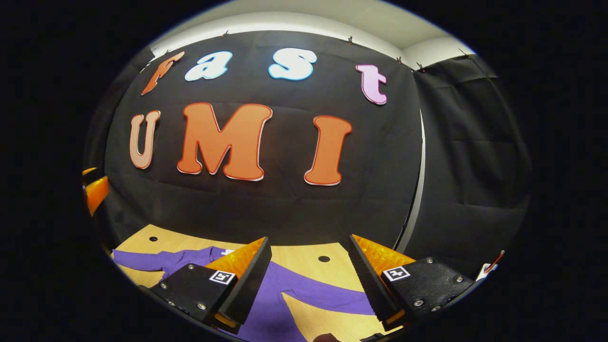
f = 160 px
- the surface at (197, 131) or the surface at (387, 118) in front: The surface at (197, 131).
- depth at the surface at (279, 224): 625 mm.
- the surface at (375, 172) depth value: 654 mm.
